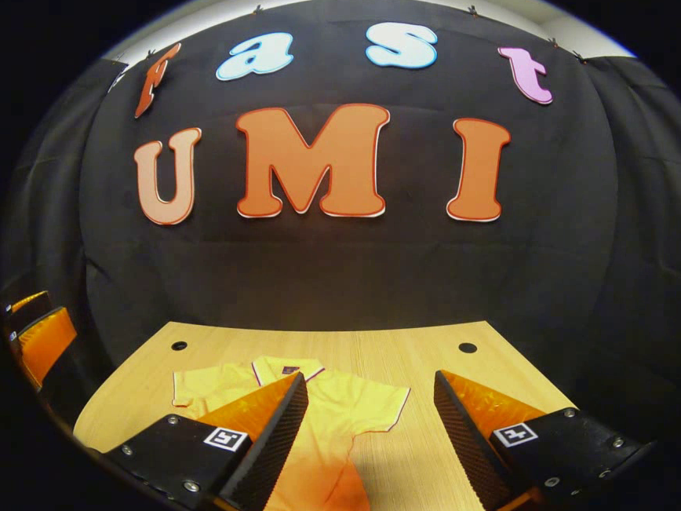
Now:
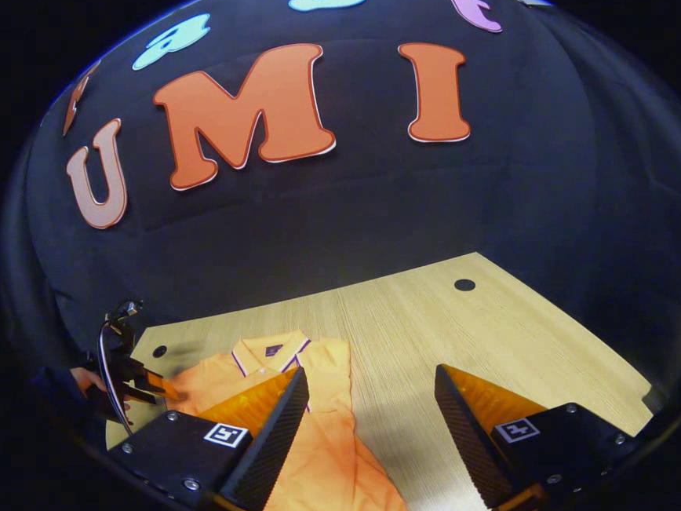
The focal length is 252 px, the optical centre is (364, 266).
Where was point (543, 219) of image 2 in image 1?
[552, 296]
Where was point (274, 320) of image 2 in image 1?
[295, 346]
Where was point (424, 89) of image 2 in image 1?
[468, 169]
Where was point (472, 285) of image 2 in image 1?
[474, 349]
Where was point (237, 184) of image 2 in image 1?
[294, 224]
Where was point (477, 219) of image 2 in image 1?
[492, 290]
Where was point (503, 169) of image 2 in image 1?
[524, 247]
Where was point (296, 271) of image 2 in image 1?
[324, 309]
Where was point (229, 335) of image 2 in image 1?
[251, 349]
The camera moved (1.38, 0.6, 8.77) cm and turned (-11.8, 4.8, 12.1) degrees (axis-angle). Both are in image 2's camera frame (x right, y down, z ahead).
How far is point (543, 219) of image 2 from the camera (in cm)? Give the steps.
In image 1: (552, 296)
Lens distortion: too large to triangulate
Depth: about 61.8 cm
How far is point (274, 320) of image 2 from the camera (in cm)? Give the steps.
In image 1: (295, 346)
Lens distortion: too large to triangulate
Depth: about 55.7 cm
